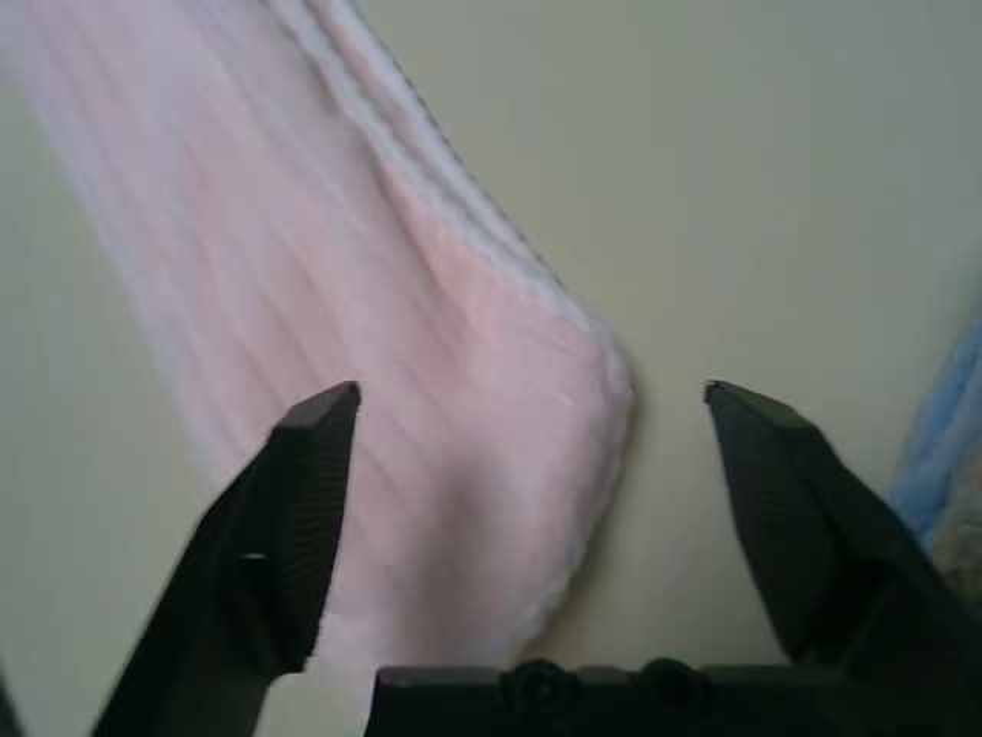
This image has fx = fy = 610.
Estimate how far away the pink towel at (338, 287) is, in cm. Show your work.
Physical size: about 14.6 cm
Edges: (164, 378), (493, 207)
Apparent size = sqrt((493 - 164)^2 + (378 - 207)^2) = 371 px
Depth = focal length * physical size / apparent size = 610 * 14.6 / 371 = 24.0 cm
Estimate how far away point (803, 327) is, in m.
0.211
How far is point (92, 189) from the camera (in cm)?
25.1
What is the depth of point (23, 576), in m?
0.224
